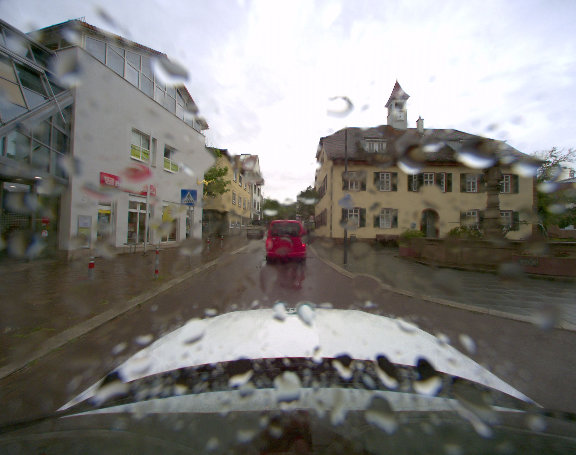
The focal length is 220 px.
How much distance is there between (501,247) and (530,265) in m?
1.01

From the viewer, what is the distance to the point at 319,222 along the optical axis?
2472 centimetres

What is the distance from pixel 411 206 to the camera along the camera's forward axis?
1803 centimetres

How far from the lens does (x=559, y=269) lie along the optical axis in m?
6.09

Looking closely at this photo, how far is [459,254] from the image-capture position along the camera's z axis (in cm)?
811

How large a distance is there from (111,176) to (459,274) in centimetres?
1452

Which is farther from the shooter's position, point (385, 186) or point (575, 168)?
point (575, 168)

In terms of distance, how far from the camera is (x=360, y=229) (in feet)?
59.1

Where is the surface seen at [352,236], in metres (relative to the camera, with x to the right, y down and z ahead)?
(4.80, 0.78, 17.22)

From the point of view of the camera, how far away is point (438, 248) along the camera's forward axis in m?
8.95

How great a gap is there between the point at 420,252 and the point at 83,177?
1526 cm

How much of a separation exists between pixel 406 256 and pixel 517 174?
16.3 m

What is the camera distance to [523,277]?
6196mm

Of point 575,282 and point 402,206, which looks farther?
point 402,206

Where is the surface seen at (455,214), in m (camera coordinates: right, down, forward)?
(13.58, -0.93, 17.95)

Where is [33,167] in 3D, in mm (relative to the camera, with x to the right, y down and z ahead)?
(-8216, -1837, 6859)

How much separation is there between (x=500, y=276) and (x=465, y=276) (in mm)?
1351

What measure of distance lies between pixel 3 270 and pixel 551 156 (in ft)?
136

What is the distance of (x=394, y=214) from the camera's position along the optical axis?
1798cm

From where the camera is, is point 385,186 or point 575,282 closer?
point 575,282

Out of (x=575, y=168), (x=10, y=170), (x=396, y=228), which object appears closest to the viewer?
(x=10, y=170)

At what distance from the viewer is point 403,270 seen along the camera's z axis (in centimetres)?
730

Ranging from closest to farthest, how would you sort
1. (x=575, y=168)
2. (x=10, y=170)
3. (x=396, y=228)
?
1. (x=10, y=170)
2. (x=396, y=228)
3. (x=575, y=168)
